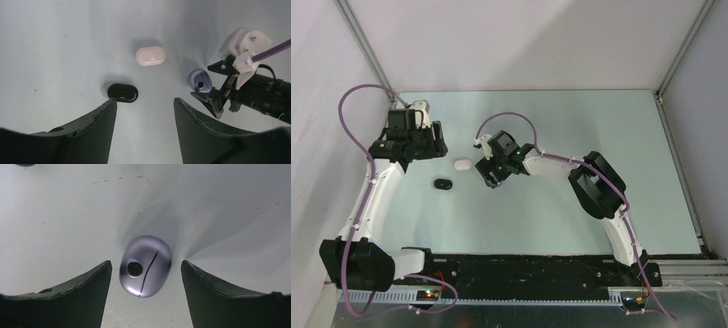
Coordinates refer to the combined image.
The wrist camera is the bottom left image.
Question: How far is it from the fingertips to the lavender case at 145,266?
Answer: about 0.015 meters

